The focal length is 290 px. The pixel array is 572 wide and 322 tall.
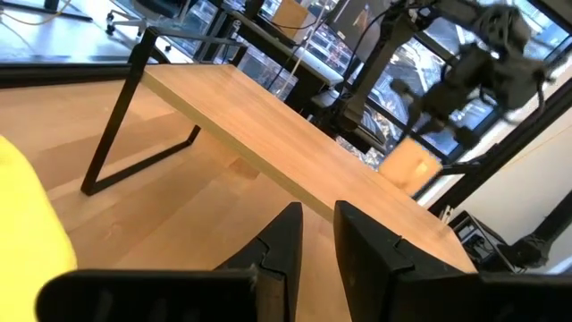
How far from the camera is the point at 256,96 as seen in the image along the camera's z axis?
35.9 centimetres

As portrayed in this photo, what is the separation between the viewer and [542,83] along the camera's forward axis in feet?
1.49

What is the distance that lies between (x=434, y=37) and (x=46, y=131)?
149.40 inches

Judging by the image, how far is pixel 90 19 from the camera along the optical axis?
2.33 metres

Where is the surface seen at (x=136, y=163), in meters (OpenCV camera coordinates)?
(-0.187, -0.001, 0.353)

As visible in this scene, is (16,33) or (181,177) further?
(16,33)

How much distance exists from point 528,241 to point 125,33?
10.119ft

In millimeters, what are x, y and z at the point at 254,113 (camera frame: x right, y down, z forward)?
(-36, -53, 305)

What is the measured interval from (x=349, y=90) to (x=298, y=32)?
0.62m

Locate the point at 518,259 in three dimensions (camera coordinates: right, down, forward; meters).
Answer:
(0.605, 0.252, 0.752)

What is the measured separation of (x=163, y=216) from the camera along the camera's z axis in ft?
1.04

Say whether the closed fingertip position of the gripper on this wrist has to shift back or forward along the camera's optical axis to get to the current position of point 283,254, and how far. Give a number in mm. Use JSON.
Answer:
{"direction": "back", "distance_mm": 43}

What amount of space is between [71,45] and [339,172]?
232.3 cm

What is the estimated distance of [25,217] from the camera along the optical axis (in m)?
0.20

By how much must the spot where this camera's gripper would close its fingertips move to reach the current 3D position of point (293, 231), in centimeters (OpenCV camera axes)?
(-0.9, -0.1, -3.0)

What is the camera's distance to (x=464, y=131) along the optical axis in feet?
1.65

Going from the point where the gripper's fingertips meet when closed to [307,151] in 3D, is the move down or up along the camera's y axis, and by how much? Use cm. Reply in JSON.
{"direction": "up", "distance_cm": 3.2}

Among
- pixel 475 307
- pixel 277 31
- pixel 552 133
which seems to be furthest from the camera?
pixel 552 133

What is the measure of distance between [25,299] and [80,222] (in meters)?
0.10

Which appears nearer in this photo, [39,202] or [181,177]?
[39,202]

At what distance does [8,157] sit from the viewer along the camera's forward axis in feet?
0.68

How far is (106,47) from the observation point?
2.16 metres

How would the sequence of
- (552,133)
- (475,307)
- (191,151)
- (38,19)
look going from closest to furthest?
(475,307), (191,151), (38,19), (552,133)

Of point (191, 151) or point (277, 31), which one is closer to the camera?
point (191, 151)

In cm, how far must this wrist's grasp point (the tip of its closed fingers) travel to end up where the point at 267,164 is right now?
13.2

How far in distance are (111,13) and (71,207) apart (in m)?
3.09

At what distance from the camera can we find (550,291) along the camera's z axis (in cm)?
3.4
